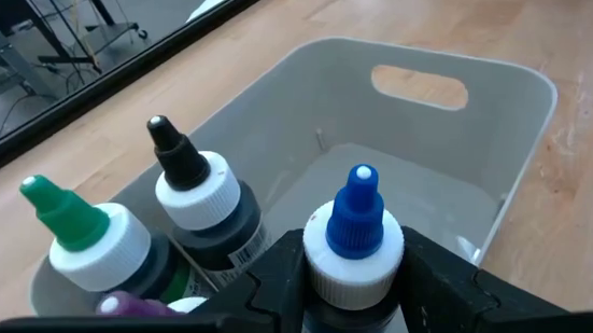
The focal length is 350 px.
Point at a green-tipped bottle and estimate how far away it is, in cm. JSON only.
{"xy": [90, 237], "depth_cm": 10.8}
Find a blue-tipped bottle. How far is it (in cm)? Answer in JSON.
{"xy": [354, 249], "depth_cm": 8.5}
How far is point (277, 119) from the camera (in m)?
0.220
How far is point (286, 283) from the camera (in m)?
0.071
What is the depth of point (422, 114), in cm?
20.2
